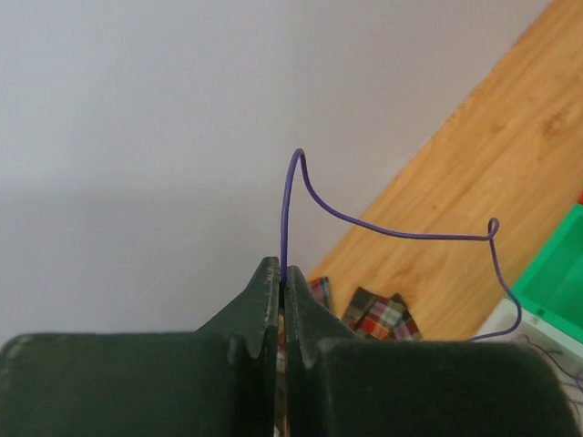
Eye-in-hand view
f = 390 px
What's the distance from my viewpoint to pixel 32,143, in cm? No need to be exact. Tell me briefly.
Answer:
Around 40 centimetres.
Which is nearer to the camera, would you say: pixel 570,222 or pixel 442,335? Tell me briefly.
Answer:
It's pixel 570,222.
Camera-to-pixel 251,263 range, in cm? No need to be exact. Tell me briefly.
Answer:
Estimated at 62 centimetres.
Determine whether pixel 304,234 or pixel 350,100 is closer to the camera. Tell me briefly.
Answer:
The nearer one is pixel 350,100.
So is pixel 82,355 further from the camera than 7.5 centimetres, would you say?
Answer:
No
